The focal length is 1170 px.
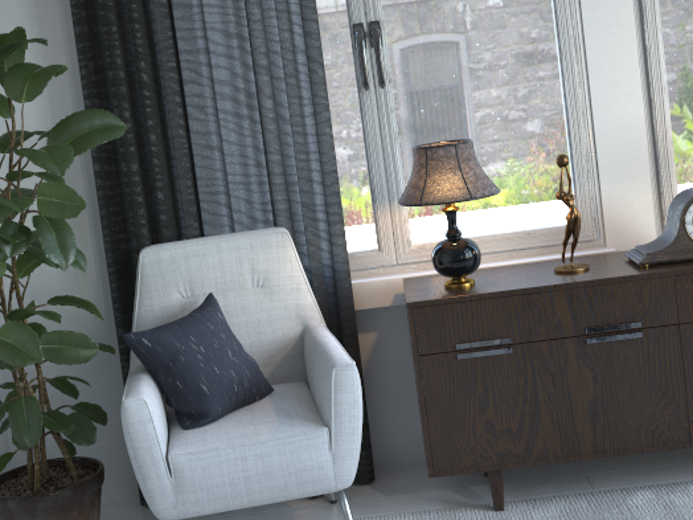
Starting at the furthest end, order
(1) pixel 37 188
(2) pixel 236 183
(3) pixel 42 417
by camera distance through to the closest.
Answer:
(2) pixel 236 183 → (3) pixel 42 417 → (1) pixel 37 188

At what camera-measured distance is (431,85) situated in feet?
11.5

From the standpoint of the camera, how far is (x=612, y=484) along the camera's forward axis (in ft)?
10.9

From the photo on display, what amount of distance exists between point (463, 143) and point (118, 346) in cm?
123

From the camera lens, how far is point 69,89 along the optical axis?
3.52 m

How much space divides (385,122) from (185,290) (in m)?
0.79

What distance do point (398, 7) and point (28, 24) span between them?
112 centimetres

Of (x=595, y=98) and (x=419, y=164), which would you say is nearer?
(x=419, y=164)

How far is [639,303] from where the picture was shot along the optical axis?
3.09 metres

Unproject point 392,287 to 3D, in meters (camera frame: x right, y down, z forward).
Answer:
(0.14, 0.08, 3.52)

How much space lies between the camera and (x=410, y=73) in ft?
11.5

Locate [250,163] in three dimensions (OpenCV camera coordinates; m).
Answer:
(-0.28, -0.28, 3.37)

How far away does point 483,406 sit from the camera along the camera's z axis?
314cm

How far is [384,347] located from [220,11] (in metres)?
1.13

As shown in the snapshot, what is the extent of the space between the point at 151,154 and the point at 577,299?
1.28 metres

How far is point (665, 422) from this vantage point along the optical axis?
314cm

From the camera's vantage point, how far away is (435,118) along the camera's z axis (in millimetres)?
3532

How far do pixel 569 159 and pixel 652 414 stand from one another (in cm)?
71

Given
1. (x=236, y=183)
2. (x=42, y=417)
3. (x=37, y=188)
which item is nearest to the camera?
(x=37, y=188)

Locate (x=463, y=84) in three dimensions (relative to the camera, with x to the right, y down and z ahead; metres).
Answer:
(0.35, -0.53, 3.51)

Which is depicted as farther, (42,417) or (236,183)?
(236,183)

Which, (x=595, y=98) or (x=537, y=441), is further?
(x=595, y=98)

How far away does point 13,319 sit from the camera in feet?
10.0
